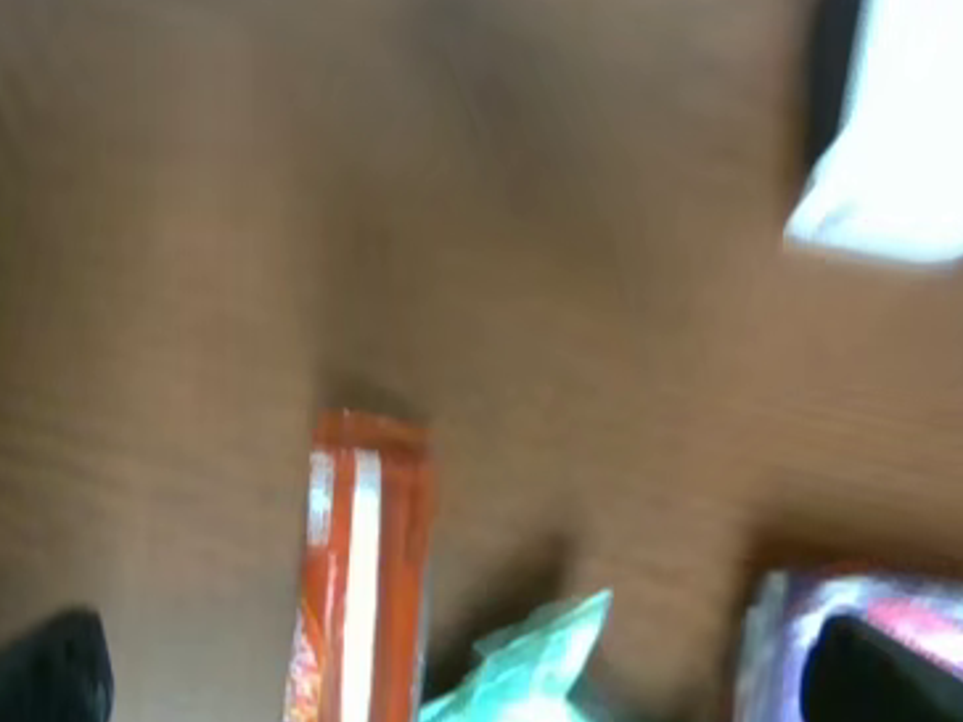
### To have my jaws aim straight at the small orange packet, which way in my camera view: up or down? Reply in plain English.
Pointing the TCP at the small orange packet means moving it in the image down.

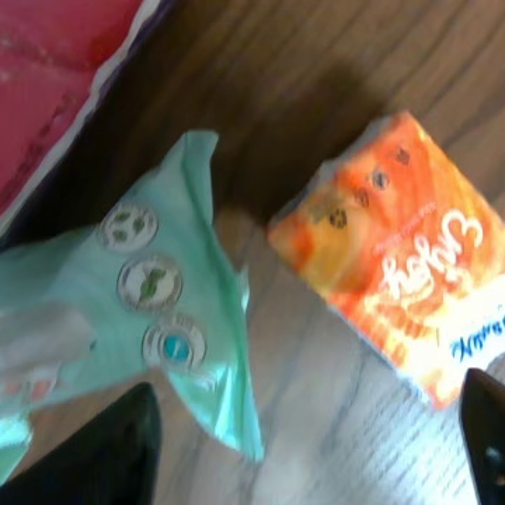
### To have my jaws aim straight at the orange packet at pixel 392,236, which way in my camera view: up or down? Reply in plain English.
Pointing the TCP at the orange packet at pixel 392,236 means moving it in the image up.

